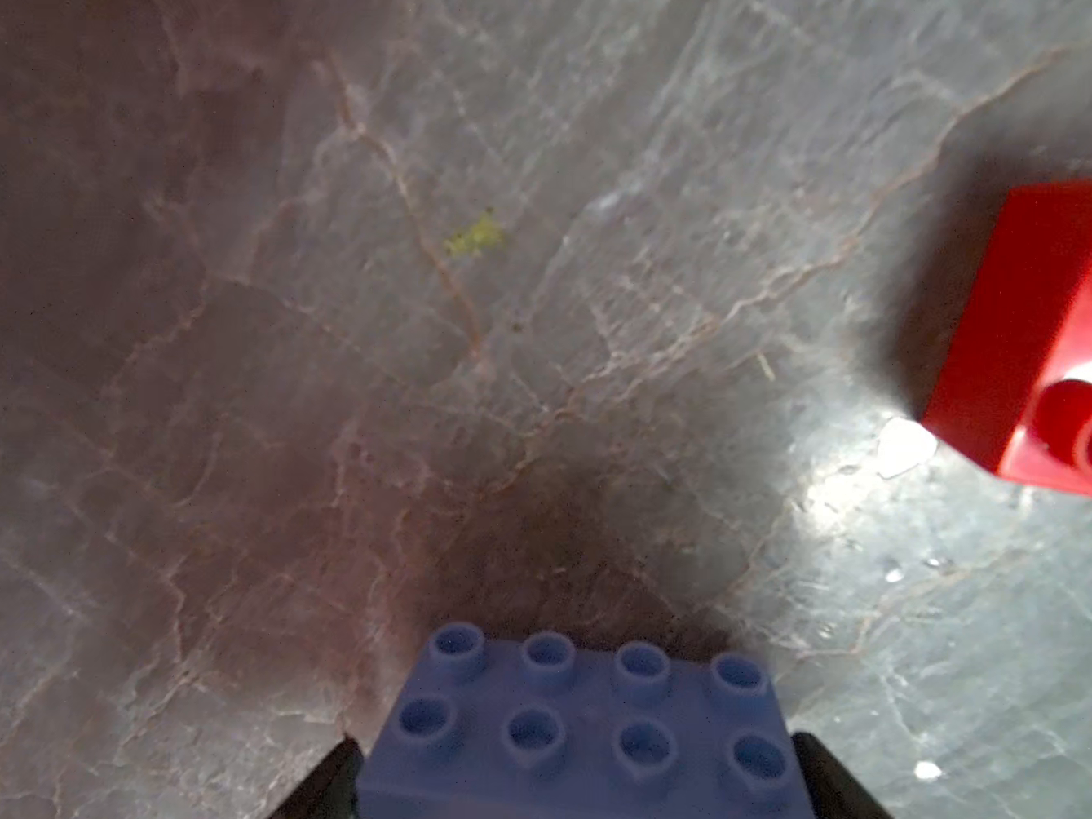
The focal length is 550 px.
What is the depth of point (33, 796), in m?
0.132
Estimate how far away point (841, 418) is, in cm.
8.4
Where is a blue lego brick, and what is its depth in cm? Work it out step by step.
Pixel: (594, 781)
Opposite edges: (375, 745), (810, 804)
Apparent size = sqrt((810 - 375)**2 + (804 - 745)**2) = 439 px
True size ~ 6.2 cm
Distance = focal length * true size / apparent size = 550 * 6.2 / 439 = 7.8 cm
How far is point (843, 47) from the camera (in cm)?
6.9
